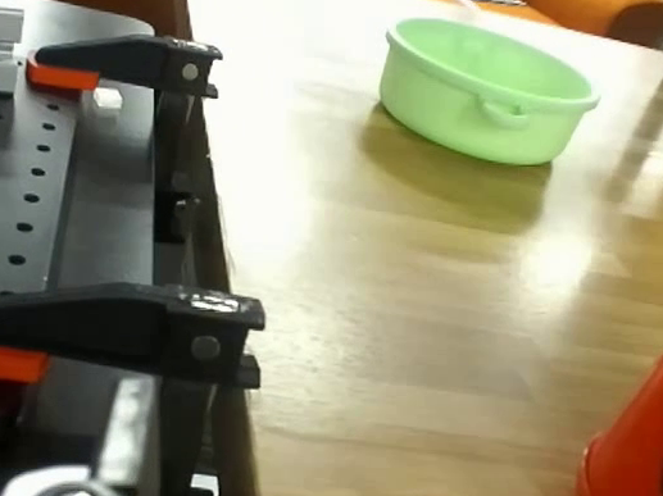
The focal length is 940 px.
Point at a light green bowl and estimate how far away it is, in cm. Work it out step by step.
Pixel: (478, 90)
Edge pixels: (386, 59), (575, 127)
Span in the image = √((575 - 386)² + (127 - 59)²) = 201 px
Real span ≈ 13.5 cm
Depth = focal length · real span / span in the image = 940 · 13.5 / 201 = 63.1 cm
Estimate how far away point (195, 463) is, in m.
0.33
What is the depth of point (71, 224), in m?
0.41
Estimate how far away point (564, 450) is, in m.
0.37
